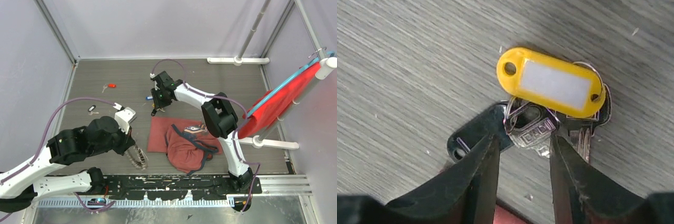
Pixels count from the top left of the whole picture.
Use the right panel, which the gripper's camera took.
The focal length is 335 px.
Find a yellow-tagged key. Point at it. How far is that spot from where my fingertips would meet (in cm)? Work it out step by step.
Where the fingertips would meet: at (523, 141), depth ≈ 14.9 cm
Yellow-tagged key: at (550, 82), depth ≈ 14.1 cm
Forward = object depth − fingertip depth = 14.1 − 14.9 = -0.8 cm
Right of the fingertips ≈ 1.1 cm
Down from the fingertips ≈ -2.6 cm
Straight-line distance = √(forward² + right² + down²) = √((-0.8)² + 1.1² + (-2.6)²) = 2.9 cm
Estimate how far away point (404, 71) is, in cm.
16.8
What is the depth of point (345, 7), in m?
0.16
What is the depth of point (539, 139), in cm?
15.9
